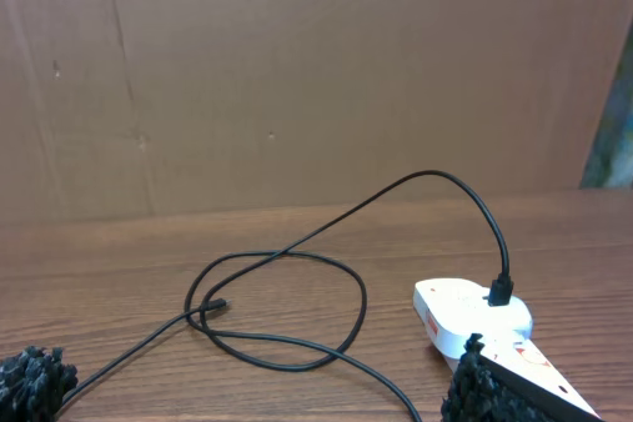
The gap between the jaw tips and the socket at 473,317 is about 0.257 metres.
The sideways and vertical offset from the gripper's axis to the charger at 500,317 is 0.172 metres right and 0.111 metres down.
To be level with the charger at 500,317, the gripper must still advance 0.164 metres.
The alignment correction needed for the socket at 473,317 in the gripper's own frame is 0.157 metres right and 0.115 metres down.
